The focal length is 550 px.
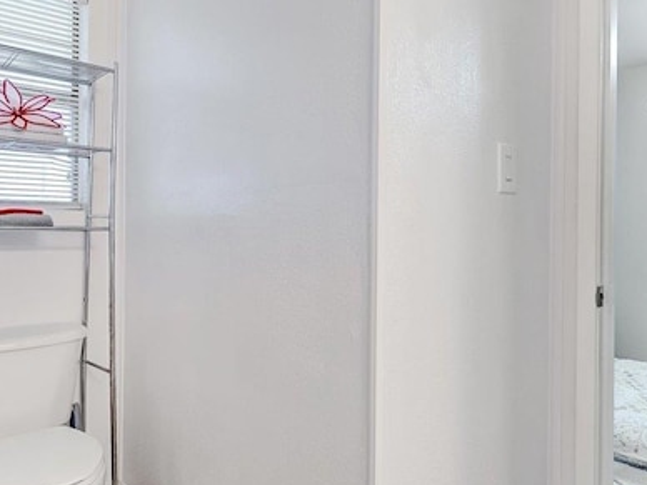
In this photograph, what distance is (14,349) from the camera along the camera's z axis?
197 cm

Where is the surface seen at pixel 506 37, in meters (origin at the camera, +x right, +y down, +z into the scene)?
(0.49, -0.55, 1.42)

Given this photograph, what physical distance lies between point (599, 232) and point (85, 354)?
1956mm

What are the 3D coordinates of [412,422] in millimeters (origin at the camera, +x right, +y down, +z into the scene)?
(202, 401, 1225)

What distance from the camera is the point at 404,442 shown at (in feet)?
3.97

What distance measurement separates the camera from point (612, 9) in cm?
147

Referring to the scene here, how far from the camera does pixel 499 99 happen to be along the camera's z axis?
1.40m

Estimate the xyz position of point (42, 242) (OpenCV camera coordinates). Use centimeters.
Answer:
(-106, 0, 219)

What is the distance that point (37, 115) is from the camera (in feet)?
6.40

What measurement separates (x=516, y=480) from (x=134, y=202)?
5.53 ft

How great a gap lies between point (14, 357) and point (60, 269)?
1.26 feet

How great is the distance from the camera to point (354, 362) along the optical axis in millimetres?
1229

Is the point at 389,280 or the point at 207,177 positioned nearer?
the point at 389,280

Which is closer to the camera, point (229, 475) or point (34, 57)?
point (229, 475)

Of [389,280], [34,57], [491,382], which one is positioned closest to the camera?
[389,280]

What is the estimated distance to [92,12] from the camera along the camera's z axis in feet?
7.48

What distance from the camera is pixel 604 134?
1477 millimetres

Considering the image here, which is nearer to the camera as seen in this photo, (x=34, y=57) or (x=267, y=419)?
(x=267, y=419)

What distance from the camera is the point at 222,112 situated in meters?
1.67

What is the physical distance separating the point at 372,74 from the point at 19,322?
1.70 meters

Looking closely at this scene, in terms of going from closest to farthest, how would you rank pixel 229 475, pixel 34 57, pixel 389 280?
pixel 389 280 < pixel 229 475 < pixel 34 57

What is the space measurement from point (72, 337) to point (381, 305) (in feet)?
4.59

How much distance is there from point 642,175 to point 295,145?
149 inches
